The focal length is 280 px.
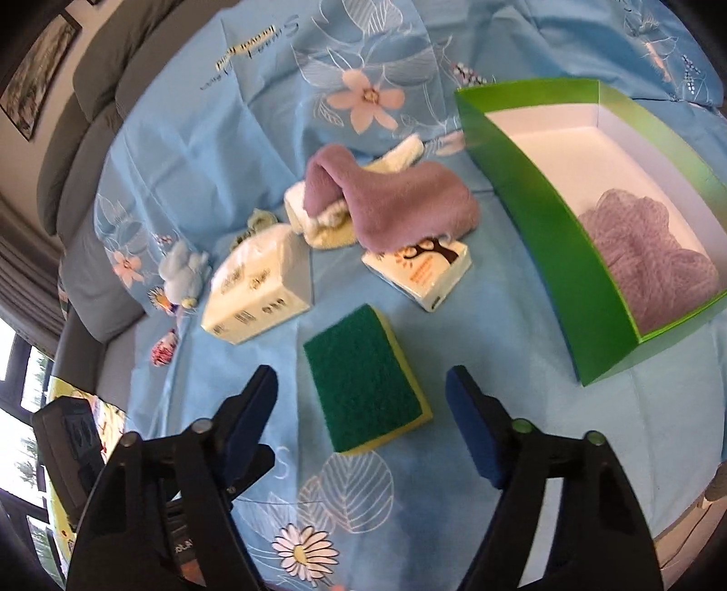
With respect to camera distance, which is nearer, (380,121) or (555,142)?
(555,142)

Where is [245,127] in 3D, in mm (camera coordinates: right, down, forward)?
(-163, -233, 304)

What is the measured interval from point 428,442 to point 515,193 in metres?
0.188

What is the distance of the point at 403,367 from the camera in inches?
7.00

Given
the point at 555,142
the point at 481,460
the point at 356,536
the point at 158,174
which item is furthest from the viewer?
the point at 158,174

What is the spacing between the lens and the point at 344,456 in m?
0.185

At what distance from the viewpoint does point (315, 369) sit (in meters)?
0.204

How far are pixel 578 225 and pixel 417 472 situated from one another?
0.173 m

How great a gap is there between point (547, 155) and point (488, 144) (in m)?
0.099

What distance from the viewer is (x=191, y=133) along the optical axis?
0.311m

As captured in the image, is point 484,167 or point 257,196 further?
point 257,196

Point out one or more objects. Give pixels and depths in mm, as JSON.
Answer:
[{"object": "green box", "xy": [536, 218], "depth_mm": 153}, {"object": "small pack", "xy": [422, 273], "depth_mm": 200}, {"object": "sponge", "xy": [365, 380], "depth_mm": 182}, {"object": "purple cloth", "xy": [400, 205], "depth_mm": 221}, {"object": "cream cloth", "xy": [318, 218], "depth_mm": 270}]

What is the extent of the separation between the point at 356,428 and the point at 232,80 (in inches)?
16.72

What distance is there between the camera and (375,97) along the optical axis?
11.05 inches

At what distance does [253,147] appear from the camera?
1.084ft

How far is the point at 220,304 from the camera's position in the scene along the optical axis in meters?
0.273

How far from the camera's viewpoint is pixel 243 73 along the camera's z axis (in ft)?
0.831

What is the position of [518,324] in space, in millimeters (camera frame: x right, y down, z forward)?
(105, 18, 171)
